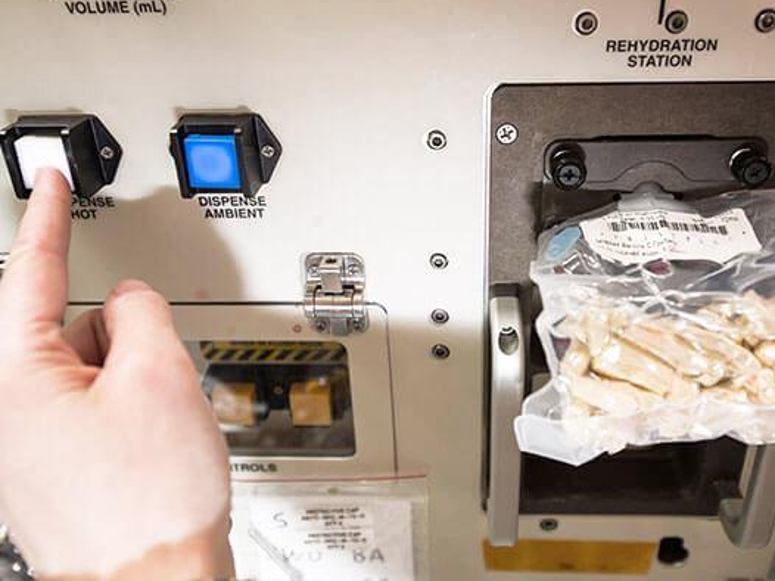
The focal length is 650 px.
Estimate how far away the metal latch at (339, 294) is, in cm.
26.5
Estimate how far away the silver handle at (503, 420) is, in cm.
24.3
